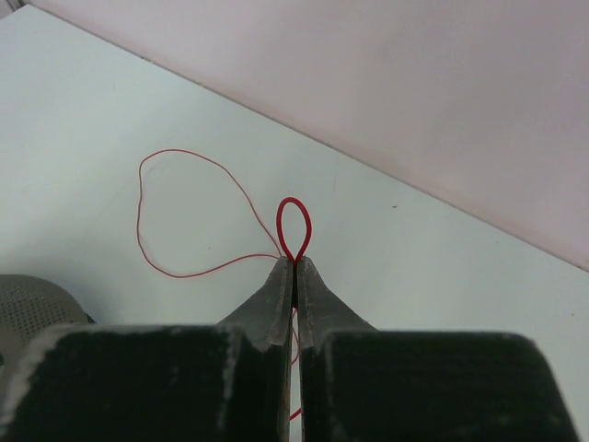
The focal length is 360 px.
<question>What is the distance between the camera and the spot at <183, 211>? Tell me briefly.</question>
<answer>Depth: 0.497 m.</answer>
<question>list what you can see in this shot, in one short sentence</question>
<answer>there's a black gripper, a thin red string, a rounded grey object with a dotted or mesh surface at the left edge, and a pale flat surface next to a pinkish-white wall.</answer>
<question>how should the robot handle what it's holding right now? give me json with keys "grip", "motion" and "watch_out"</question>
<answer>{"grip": "keep the fingertips closed firmly so it doesn't slip out", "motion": "lift and move slowly, letting the loose part trail", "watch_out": "don't let it tangle or snag on the fingers"}</answer>
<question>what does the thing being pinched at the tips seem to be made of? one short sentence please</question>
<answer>it looks like thin, flexible thread or cord, though it could be a fine coated wire.</answer>
